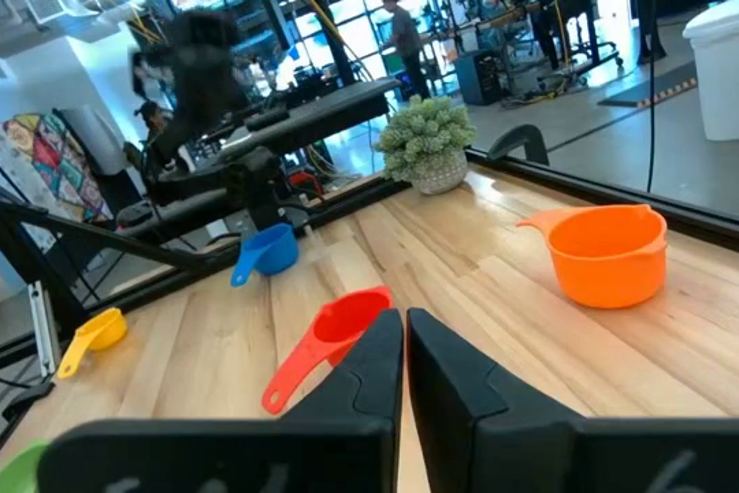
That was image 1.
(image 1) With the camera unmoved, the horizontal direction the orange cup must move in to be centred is left.
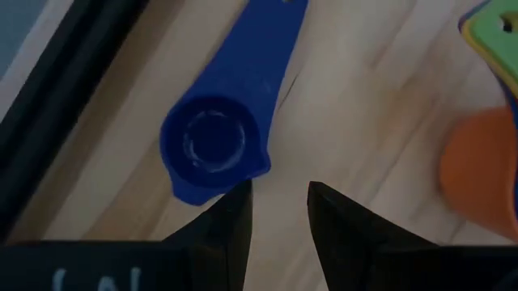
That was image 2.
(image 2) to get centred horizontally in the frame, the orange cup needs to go left.
